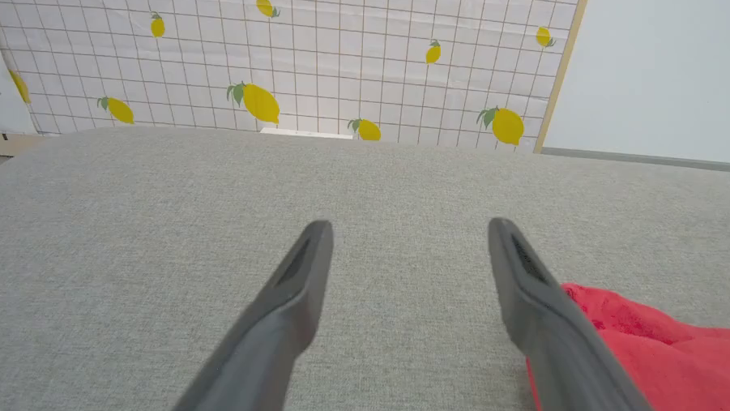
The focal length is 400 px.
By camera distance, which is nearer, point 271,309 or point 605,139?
point 271,309

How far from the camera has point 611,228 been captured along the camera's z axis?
0.313 m

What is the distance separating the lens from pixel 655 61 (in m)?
0.990

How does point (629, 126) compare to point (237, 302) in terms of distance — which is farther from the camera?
point (629, 126)

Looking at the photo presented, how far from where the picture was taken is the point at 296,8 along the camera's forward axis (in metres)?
0.827

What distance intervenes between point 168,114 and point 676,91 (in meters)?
1.350

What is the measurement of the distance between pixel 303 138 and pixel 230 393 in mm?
419

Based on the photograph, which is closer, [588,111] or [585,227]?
[585,227]

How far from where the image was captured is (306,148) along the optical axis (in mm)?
427

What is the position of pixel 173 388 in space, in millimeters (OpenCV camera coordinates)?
(-93, 89, 197)

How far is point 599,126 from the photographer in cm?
110.3

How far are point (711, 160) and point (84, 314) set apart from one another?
5.067 ft

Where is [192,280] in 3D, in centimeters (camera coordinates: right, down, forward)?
(-10.7, 4.7, 25.3)

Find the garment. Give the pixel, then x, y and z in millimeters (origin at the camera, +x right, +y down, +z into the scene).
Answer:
[727,404], at (160, 88, 157)

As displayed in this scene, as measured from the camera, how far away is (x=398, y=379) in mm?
201

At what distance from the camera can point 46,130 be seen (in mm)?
1031

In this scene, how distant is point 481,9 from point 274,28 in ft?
1.441

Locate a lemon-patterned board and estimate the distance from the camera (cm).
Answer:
(281, 32), 85.5 cm

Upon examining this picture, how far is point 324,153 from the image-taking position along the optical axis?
0.415 m
